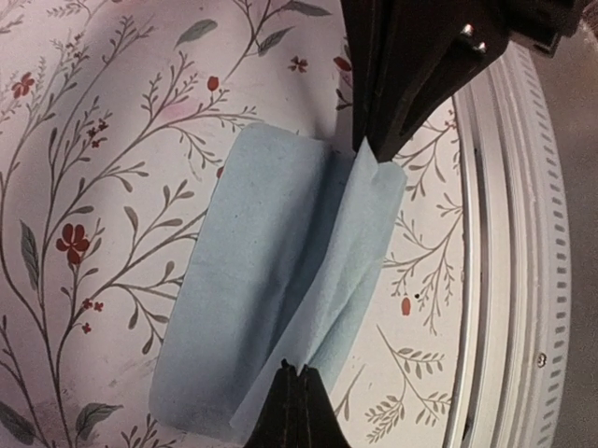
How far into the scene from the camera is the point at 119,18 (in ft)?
0.417

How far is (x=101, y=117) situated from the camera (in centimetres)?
11.7

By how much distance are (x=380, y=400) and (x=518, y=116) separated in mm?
220

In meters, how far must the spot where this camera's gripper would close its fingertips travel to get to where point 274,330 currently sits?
0.030

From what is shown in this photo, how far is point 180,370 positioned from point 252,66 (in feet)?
0.453

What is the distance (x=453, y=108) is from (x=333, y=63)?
8.3cm

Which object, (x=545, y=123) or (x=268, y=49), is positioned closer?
(x=268, y=49)

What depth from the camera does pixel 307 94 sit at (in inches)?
5.76

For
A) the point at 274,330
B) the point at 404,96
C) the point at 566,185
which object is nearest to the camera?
the point at 404,96

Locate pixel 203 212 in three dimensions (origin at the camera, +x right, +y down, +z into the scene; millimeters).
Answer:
(-37, -3, 123)

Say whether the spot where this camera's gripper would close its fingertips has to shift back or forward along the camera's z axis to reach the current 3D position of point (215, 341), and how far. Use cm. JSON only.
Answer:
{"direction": "forward", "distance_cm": 2.0}

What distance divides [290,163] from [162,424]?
0.400 feet

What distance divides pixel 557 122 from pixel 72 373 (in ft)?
1.266

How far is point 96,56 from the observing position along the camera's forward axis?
120mm

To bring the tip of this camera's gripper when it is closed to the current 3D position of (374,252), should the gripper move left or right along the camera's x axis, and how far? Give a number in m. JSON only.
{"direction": "right", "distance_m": 0.035}

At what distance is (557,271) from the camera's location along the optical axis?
178mm

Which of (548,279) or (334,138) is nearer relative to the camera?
(334,138)

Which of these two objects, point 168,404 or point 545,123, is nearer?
point 168,404

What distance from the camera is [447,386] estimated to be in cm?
13.7

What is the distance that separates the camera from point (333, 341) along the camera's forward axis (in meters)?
0.126

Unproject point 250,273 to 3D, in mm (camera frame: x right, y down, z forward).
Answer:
(-18, 21, 123)

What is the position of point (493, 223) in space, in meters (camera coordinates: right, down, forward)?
(0.118, 0.002, 0.166)

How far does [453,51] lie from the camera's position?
108 millimetres

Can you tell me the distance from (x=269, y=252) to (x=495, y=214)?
0.455 feet

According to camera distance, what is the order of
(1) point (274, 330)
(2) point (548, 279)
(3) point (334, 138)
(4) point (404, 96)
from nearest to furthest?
(4) point (404, 96), (1) point (274, 330), (3) point (334, 138), (2) point (548, 279)

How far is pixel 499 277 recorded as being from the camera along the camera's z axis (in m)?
0.160

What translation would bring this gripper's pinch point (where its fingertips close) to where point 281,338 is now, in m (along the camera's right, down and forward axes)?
(-0.006, -0.005, 0.027)
